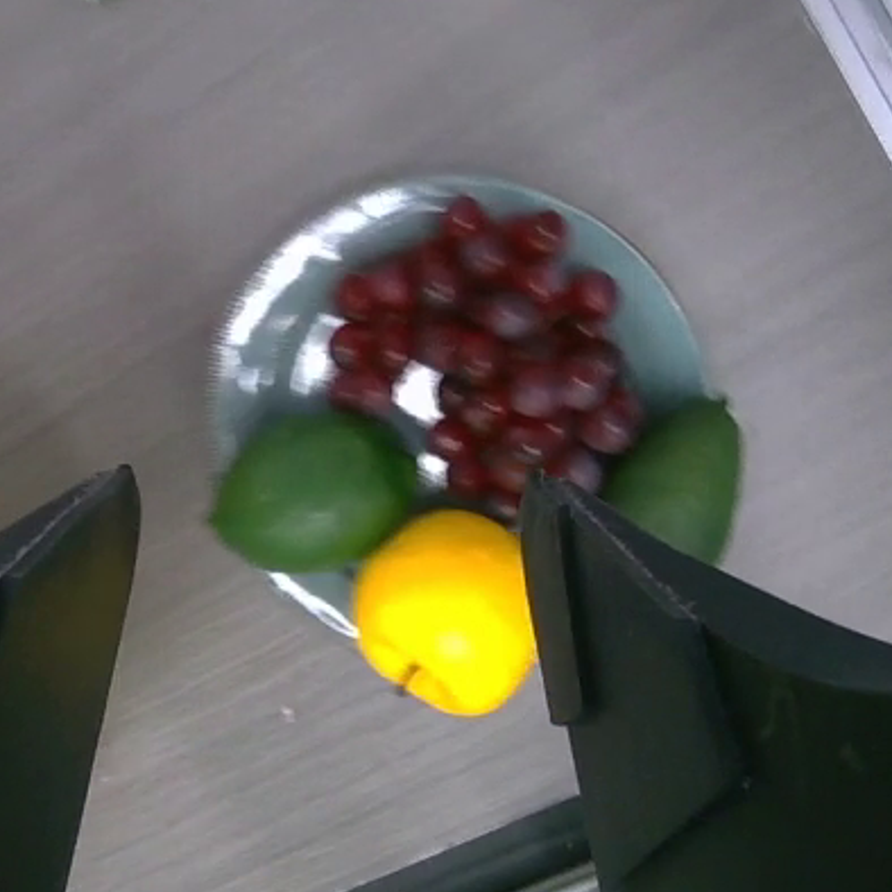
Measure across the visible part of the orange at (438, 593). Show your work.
Physical size ~ 7.8 cm
Edges: (426, 515), (458, 713)
Size in the image = sqrt((458 - 426)**2 + (713 - 515)**2) = 201 px
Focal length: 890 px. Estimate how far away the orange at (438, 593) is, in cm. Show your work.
Distance from the camera = focal length * physical size / size in the image = 890 * 7.8 / 201 = 34.5 cm
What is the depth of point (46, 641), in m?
0.102
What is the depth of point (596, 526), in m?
0.113
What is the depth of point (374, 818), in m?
0.439
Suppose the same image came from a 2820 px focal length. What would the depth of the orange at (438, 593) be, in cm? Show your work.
Distance from the camera = focal length * physical size / size in the image = 2820 * 7.8 / 201 = 109.4 cm
